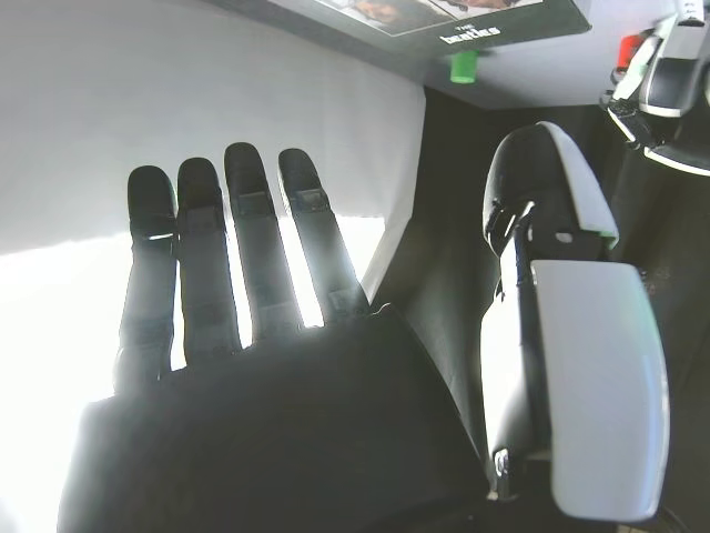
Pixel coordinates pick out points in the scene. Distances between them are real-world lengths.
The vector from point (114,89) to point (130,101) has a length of 1.3 centimetres.
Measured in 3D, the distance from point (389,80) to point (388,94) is 1.8 centimetres.
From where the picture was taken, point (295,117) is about 38.7 centimetres away.
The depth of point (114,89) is 26.9 centimetres.
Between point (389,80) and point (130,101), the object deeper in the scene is point (389,80).
